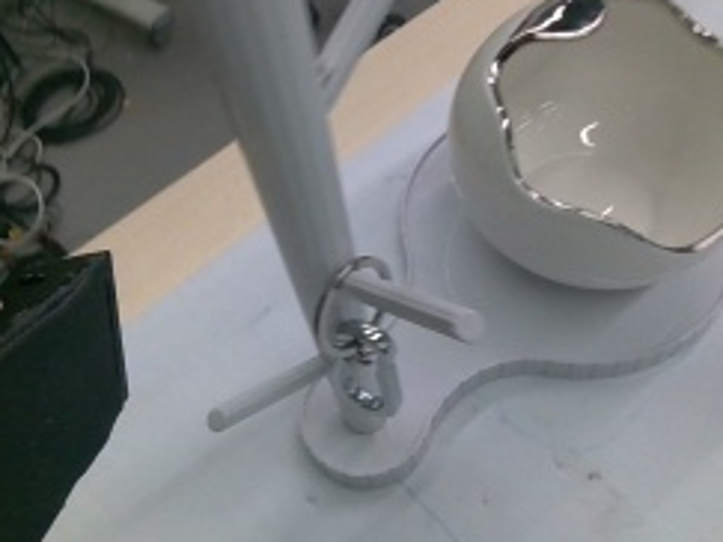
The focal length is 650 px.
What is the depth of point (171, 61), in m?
1.43
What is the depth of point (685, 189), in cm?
30.4
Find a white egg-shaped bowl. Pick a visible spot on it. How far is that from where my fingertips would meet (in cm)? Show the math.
Where the fingertips would meet: pixel (424, 281), depth ≈ 11.2 cm
White egg-shaped bowl: pixel (608, 120), depth ≈ 32.0 cm
Ahead = object depth - fingertip depth = 32.0 - 11.2 = 20.8 cm
Right of the fingertips ≈ 11.1 cm
Down from the fingertips ≈ -6.7 cm
Total distance = sqrt(ahead^2 + right^2 + down^2) = sqrt(20.8^2 + 11.1^2 + (-6.7)^2) = 24.5 cm
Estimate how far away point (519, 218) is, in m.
0.26
